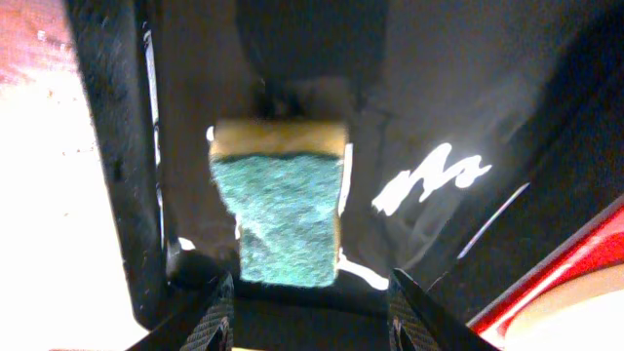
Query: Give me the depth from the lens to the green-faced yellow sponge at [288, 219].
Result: I'd say 0.147 m.
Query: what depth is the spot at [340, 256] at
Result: I'd estimate 0.204 m.
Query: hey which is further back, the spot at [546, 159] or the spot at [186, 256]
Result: The spot at [186, 256], I'd say.
